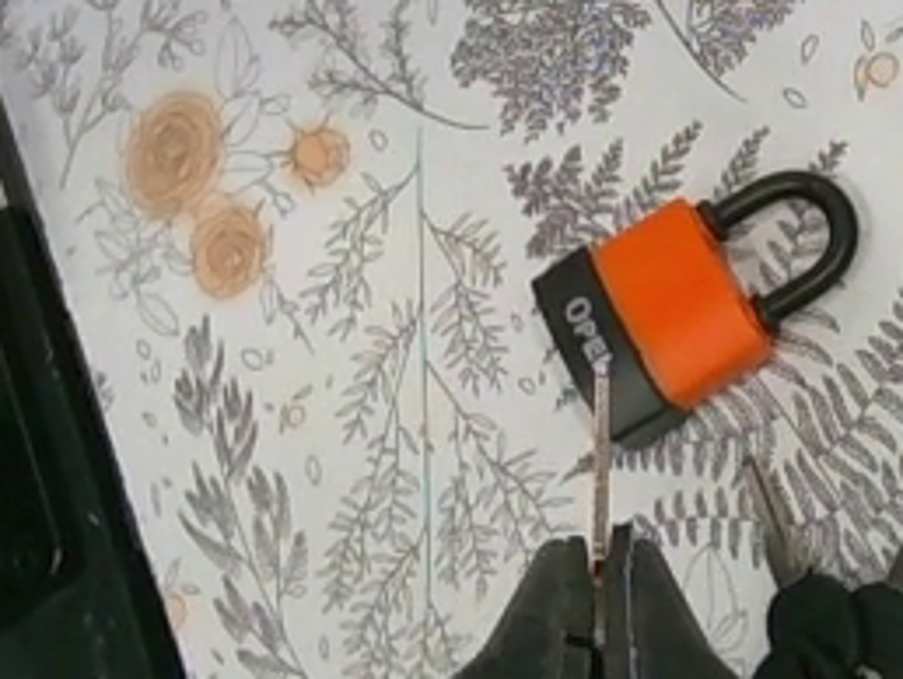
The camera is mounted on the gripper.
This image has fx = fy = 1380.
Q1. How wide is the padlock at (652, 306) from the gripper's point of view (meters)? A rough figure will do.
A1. 0.04

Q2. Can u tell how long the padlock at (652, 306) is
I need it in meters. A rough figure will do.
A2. 0.07

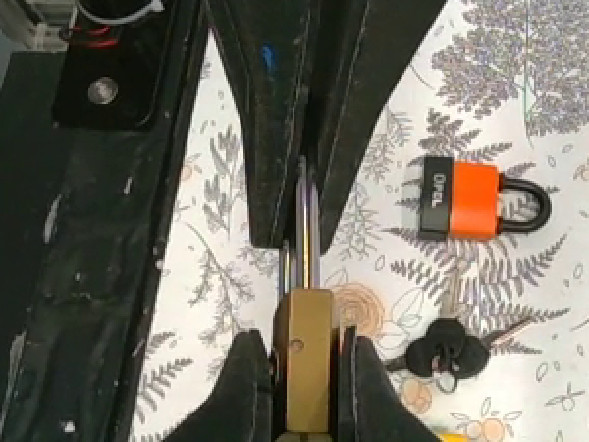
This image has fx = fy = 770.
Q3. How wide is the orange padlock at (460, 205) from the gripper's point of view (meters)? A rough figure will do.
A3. 0.04

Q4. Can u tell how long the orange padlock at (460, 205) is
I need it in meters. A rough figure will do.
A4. 0.07

